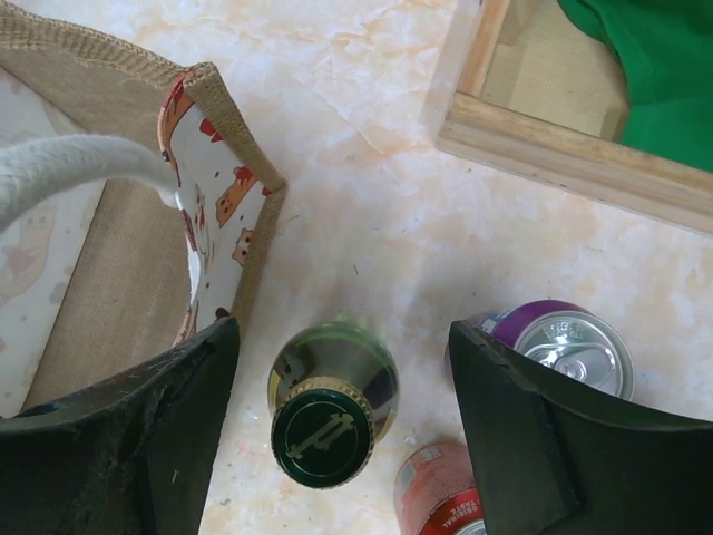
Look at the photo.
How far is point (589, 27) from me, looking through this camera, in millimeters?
Looks like 325 mm.
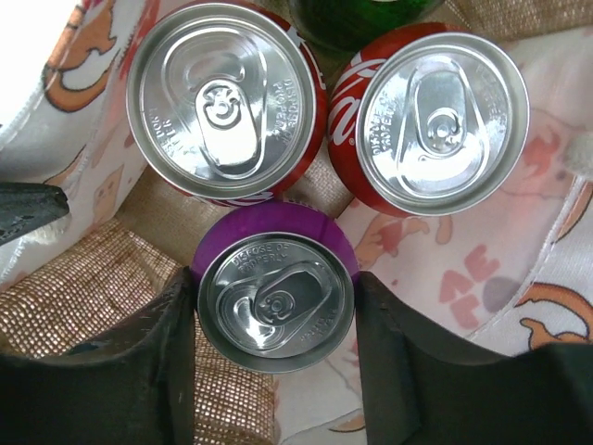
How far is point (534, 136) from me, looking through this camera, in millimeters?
Looks like 131 mm.
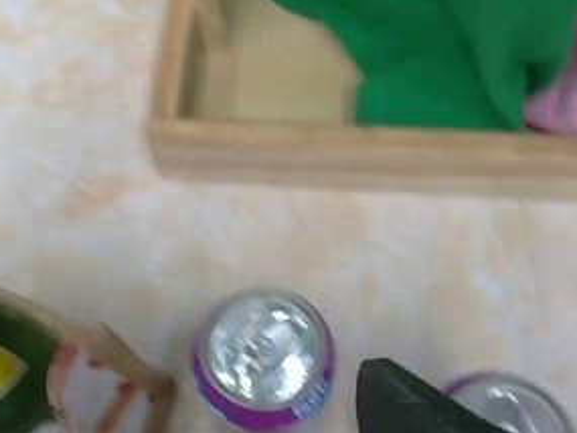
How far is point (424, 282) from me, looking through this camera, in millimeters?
Looks like 476 mm.
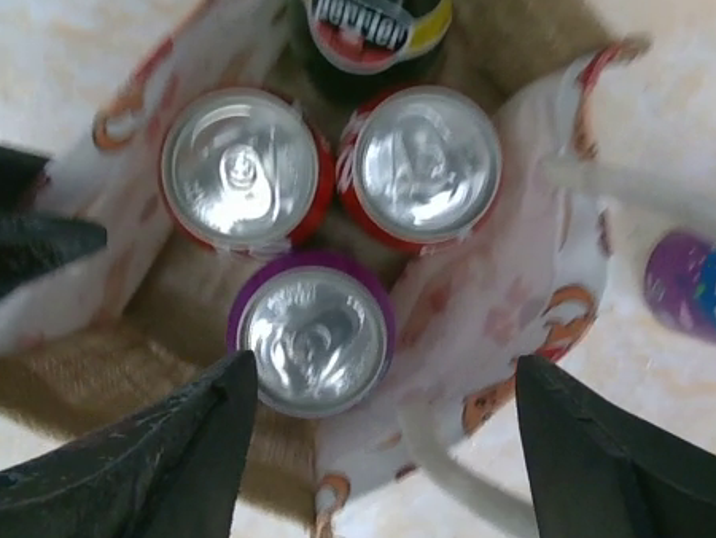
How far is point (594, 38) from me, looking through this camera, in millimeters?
Looks like 197 mm.
